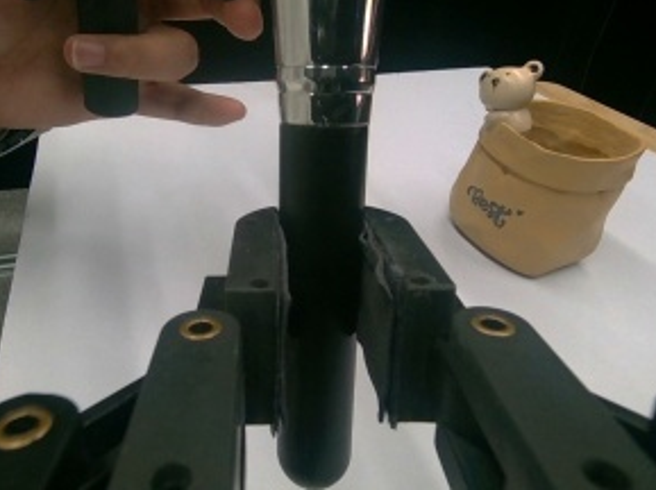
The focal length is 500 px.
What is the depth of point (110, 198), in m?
0.319
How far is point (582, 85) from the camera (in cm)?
136.2
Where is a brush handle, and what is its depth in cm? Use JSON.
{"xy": [318, 286], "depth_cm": 9.0}
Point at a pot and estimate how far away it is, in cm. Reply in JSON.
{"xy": [536, 187], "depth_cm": 25.1}
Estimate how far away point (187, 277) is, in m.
0.262
